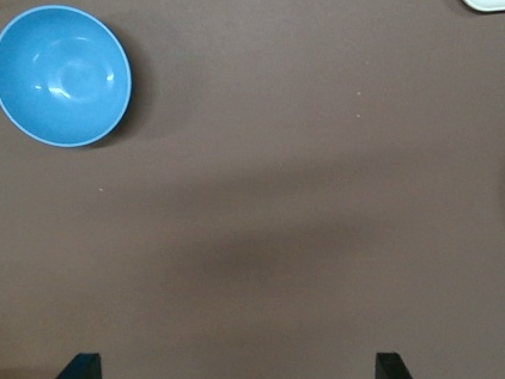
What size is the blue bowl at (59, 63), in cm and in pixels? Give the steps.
Physical span ≈ 13.5 cm
Edge pixels: (14, 122), (107, 29)
Span in the image = sqrt((107 - 14)^2 + (122 - 29)^2) = 132 px
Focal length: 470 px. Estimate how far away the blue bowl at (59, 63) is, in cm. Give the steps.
Depth = focal length * physical span / span in the image = 470 * 13.5 / 132 = 48.1 cm
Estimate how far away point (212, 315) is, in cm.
56.4
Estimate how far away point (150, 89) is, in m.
0.503
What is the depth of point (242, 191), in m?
0.530
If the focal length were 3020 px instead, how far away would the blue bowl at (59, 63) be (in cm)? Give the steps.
Depth = focal length * physical span / span in the image = 3020 * 13.5 / 132 = 308.9 cm
